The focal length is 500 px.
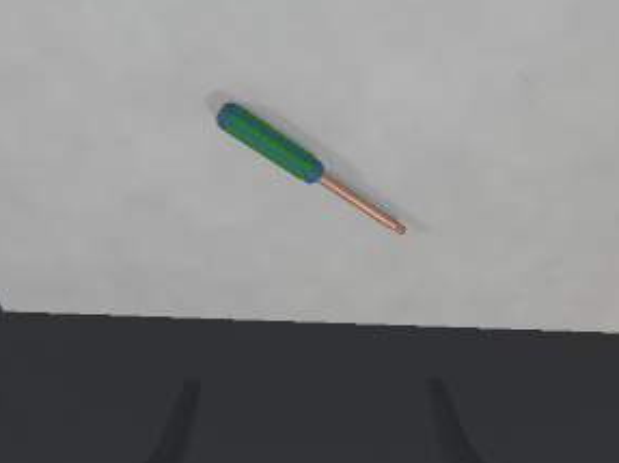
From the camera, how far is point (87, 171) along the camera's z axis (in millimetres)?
345

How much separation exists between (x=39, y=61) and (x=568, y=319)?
0.454m

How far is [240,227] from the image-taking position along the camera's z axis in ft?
1.236

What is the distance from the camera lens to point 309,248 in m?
0.390

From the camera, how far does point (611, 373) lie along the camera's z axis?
5.526 feet

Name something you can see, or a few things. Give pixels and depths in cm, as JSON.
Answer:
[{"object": "screwdriver", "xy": [292, 158], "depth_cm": 31.4}]

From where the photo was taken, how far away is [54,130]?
1.063 ft

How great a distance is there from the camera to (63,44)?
0.286m

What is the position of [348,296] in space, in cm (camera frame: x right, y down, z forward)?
(3.3, 5.5, 42.7)

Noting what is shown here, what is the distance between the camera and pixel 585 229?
14.60 inches

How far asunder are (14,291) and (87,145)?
7.13 inches

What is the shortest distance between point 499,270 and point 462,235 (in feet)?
0.173

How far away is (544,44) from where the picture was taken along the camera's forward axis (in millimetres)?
278

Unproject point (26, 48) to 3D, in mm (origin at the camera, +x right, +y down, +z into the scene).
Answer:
(-162, -106, 288)
